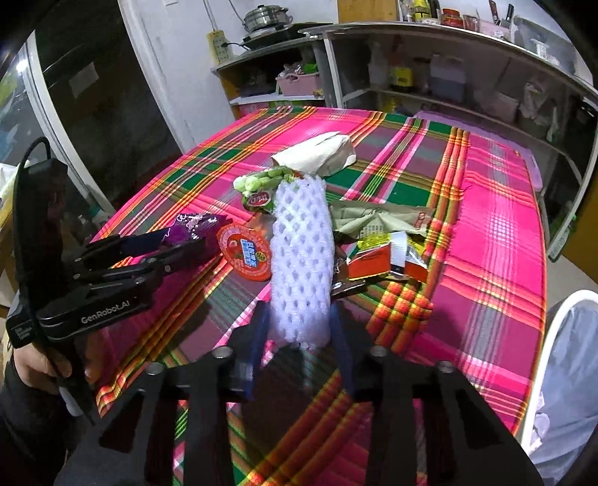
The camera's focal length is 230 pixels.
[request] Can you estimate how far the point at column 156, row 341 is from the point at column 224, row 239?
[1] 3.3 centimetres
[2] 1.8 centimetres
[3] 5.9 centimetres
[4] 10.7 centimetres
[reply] [4] 10.7 centimetres
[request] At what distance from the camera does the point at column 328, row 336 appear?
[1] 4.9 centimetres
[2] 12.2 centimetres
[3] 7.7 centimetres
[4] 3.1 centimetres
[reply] [2] 12.2 centimetres
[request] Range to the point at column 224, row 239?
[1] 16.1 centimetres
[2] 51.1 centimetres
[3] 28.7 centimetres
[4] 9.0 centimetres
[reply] [1] 16.1 centimetres
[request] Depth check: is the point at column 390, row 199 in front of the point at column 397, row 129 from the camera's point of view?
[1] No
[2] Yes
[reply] [2] Yes
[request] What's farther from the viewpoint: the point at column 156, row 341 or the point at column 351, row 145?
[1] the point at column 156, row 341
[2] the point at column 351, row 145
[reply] [2] the point at column 351, row 145
